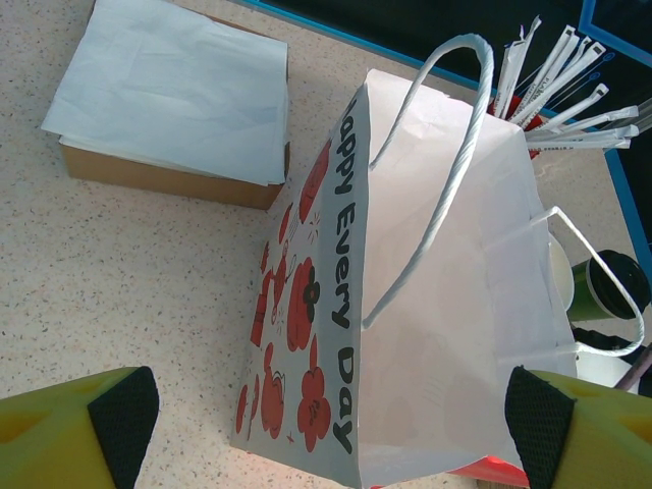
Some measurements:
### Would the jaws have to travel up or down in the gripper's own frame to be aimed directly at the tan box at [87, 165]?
Down.

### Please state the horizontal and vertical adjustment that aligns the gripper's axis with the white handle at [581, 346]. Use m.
0.129 m right; 0.067 m down.

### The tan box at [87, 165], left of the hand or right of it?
Left.

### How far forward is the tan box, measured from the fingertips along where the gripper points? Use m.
0.291 m.

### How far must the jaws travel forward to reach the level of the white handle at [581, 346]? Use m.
0.091 m.

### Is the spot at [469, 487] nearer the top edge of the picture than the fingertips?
No.

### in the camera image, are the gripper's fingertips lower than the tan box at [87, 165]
Yes.

